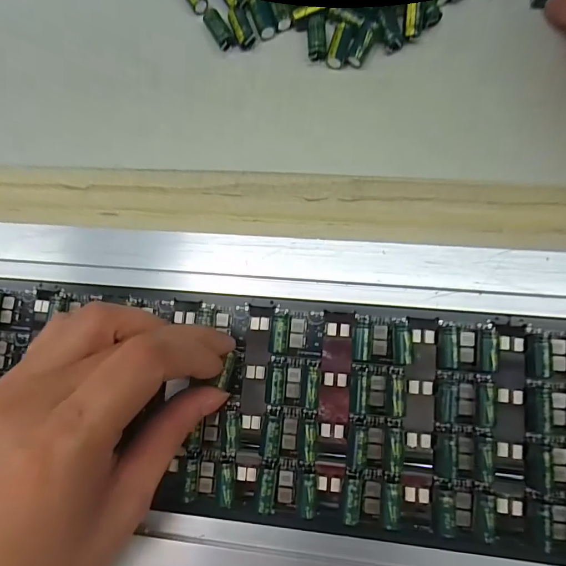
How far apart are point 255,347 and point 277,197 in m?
0.082

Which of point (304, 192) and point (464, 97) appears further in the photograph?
point (464, 97)

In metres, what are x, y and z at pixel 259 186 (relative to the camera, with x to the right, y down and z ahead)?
(-0.012, -0.052, 0.209)

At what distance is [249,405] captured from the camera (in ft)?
0.683

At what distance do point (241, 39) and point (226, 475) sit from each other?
0.231 meters

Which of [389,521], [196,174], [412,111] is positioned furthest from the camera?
[412,111]

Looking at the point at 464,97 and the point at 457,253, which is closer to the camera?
the point at 457,253

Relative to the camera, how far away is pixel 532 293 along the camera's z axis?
188 millimetres

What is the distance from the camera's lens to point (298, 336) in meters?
0.204

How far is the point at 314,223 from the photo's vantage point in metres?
0.203

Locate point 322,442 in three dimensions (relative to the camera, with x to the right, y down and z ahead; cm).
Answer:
(2.0, 8.1, 19.6)

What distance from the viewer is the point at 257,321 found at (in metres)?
0.208

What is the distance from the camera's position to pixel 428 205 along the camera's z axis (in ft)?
0.646

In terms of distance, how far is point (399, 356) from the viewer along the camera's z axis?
193 millimetres

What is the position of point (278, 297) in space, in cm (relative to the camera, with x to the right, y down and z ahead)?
(-0.3, 0.8, 20.7)

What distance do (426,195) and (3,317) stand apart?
24.2 centimetres

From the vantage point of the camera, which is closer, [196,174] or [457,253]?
[457,253]

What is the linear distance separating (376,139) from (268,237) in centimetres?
18.0

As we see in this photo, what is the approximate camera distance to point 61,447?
0.119 m

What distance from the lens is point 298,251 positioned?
203 mm

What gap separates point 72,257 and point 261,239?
0.106 metres

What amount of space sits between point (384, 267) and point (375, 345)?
0.040 meters

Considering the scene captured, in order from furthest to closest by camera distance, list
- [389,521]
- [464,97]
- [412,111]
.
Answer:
[412,111]
[464,97]
[389,521]
